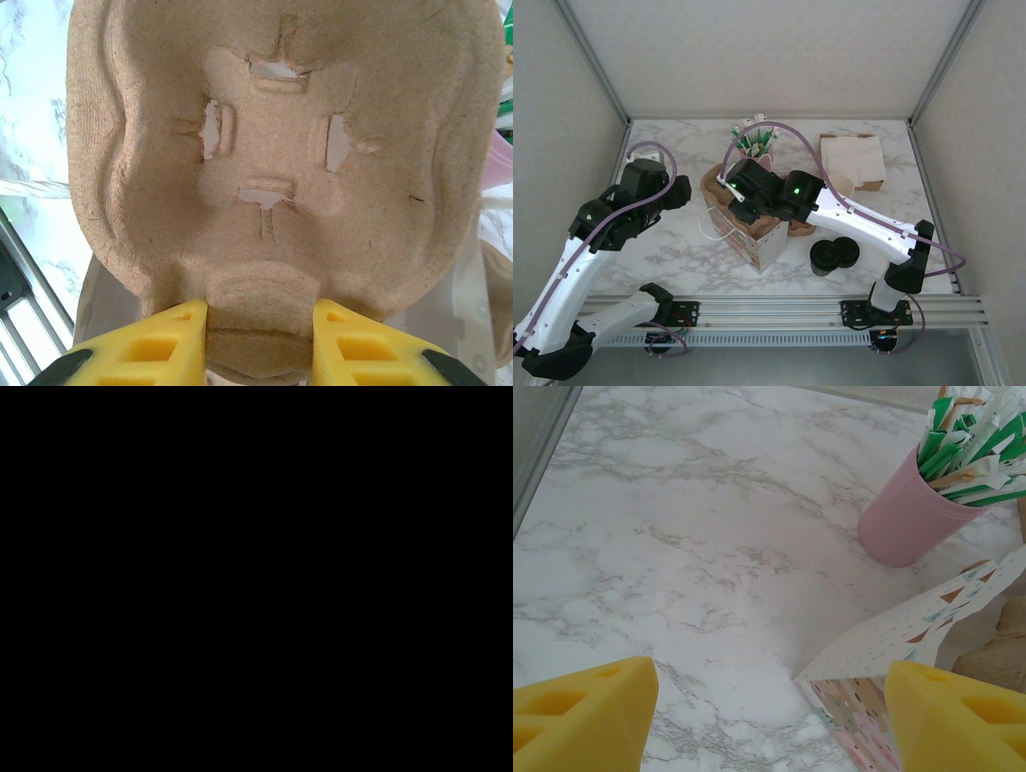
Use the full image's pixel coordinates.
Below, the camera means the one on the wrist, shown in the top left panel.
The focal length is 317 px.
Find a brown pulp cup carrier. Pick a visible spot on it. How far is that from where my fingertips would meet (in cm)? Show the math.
Where the fingertips would meet: pixel (257, 316), depth ≈ 9.3 cm
Brown pulp cup carrier: pixel (281, 145), depth ≈ 11.1 cm
Forward = object depth − fingertip depth = 11.1 − 9.3 = 1.8 cm
Right of the fingertips ≈ 0.8 cm
Down from the fingertips ≈ -5.3 cm
Straight-line distance = √(forward² + right² + down²) = √(1.8² + 0.8² + (-5.3)²) = 5.7 cm
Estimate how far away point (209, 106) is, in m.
0.11
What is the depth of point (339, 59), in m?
0.10
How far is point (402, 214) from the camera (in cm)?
9.4
